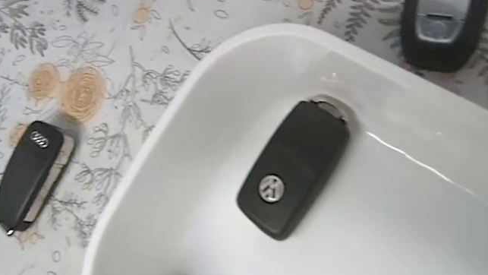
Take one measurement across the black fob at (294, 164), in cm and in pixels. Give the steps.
Actual size ≈ 3.4 cm
Opposite edges: (266, 145), (324, 184)
Size in pixels = sqrt((324 - 266)^2 + (184 - 145)^2) = 70 px
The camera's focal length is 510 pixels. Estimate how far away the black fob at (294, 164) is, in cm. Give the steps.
Distance from the camera = focal length * actual size / size in pixels = 510 * 3.4 / 70 = 24.8 cm
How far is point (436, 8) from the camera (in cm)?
25.1
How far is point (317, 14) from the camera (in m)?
0.295
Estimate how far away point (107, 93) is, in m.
0.345
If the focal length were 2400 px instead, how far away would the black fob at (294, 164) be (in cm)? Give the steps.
Distance from the camera = focal length * actual size / size in pixels = 2400 * 3.4 / 70 = 116.6 cm
